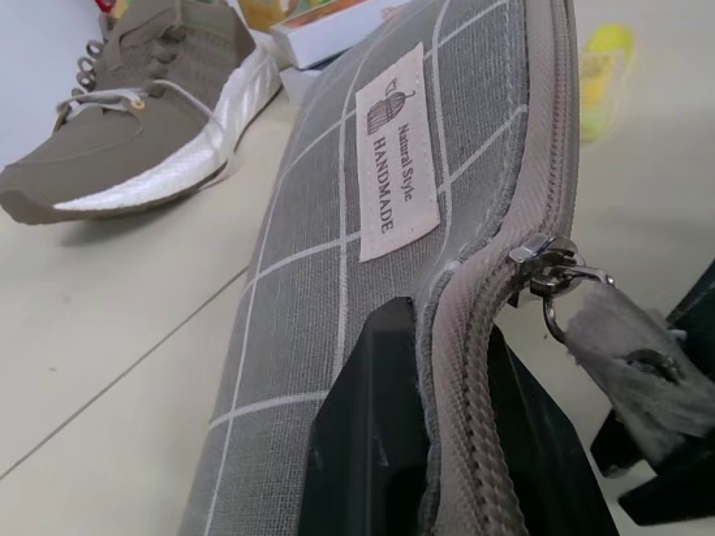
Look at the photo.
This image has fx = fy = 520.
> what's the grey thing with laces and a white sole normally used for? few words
Wearing on a foot
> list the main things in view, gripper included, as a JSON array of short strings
["grey checked zip pouch", "zipper slider with fabric pull", "grey-brown shoe", "white box", "yellow object", "black gripper fingers"]
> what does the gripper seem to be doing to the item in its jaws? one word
Gripping
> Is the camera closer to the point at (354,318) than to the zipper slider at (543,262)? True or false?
False.
